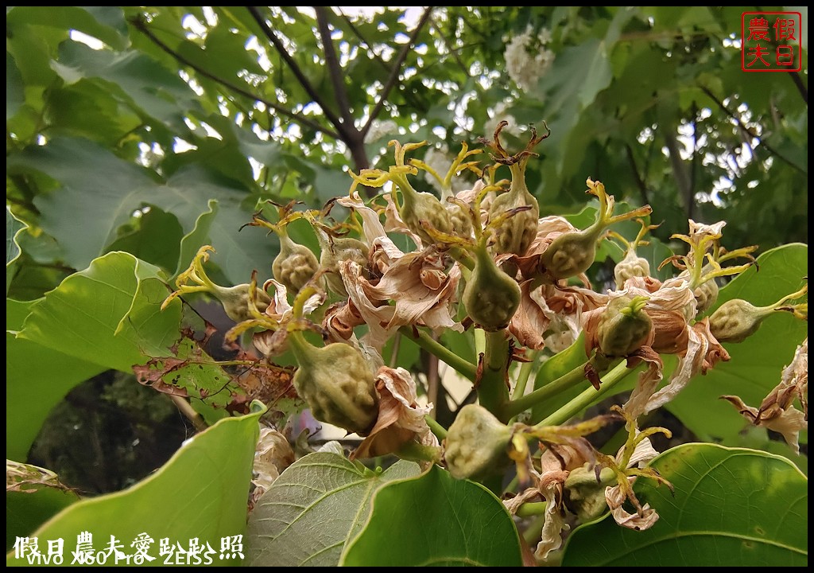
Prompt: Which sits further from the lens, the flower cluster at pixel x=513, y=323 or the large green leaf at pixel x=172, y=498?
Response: The flower cluster

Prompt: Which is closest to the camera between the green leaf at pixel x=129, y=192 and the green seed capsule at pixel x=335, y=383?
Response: The green seed capsule

